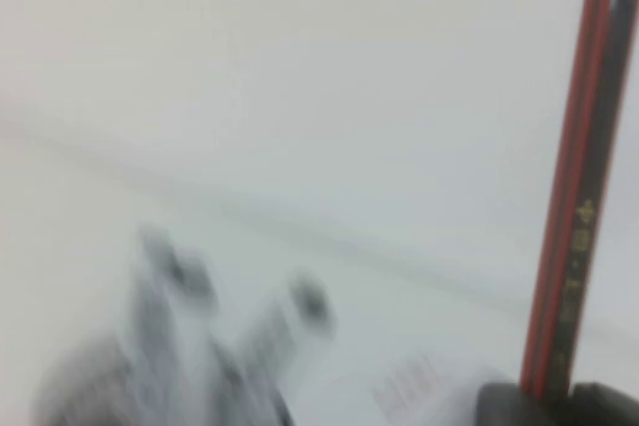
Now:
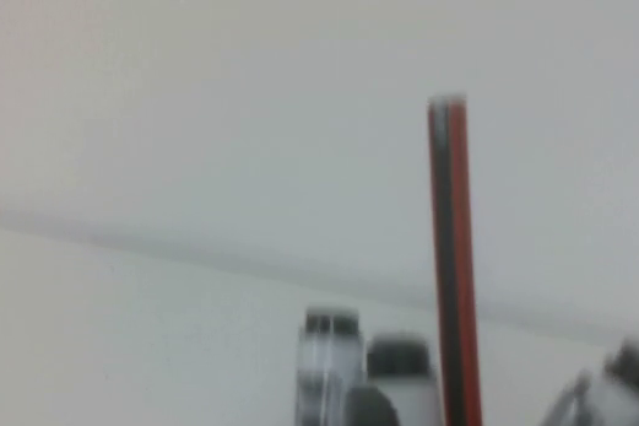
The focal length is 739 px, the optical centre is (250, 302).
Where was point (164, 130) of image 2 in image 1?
[26, 36]
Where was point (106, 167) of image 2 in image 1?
out of view
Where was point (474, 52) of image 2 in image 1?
[299, 22]
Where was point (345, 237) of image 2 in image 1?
[182, 157]
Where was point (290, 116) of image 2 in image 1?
[143, 45]
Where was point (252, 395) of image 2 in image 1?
[93, 286]
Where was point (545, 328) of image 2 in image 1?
[329, 249]
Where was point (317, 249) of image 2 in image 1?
[157, 164]
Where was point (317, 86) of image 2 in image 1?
[169, 25]
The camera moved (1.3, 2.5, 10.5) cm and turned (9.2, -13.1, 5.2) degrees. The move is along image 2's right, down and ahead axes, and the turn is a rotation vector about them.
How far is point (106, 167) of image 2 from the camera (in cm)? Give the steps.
Match in image 1: out of view, so can't triangulate
Depth by eye ≈ 59.0 cm
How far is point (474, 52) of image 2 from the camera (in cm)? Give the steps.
Match in image 1: (299, 22)
Lens distortion: small
With the camera's turn undone = (299, 22) rotated by (-9.2, 13.1, -5.2) degrees = (447, 133)
Shift in y = 133 - 52 = 81 px
Pixels from centre = 133 - 302 = -169 px
Depth = (focal length * move down - pixels from centre * move ahead) / shift = (739 * 2.5 - (-169) * 10.5) / 81 = (1847.5 - (-1774.5)) / 81 = 3622 / 81 = 44.7 cm
